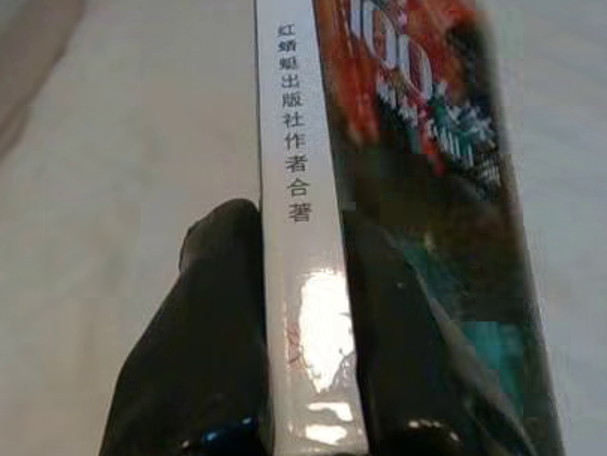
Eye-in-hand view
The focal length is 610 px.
Say the depth of pixel (242, 268). Use centimetres. Tell me briefly.
Seen from the camera, pixel (242, 268) lies at a depth of 7.7 centimeters.

Distance between pixel (301, 289) and pixel (470, 69) please
Use centimetres. Tell me briefly.
Going straight from pixel (301, 289) to pixel (470, 69) covers 15.8 centimeters.

Is pixel (561, 111) less than 40 centimeters out from the lens? Return a boolean.
False

Of pixel (393, 129) and pixel (301, 289), which lies nearer to the camera? Tell me briefly.
Comparing how far pixel (393, 129) and pixel (301, 289) are from the camera, the nearer is pixel (301, 289).

what is distance of pixel (227, 256) to the camera
Use centimetres. Tell me briefly.
Measured from the camera, pixel (227, 256) is 7.8 centimeters away.

Is it pixel (470, 69) or pixel (278, 299) that's closer to the camera? Tell me briefly.
Between pixel (470, 69) and pixel (278, 299), the one closer to the camera is pixel (278, 299).

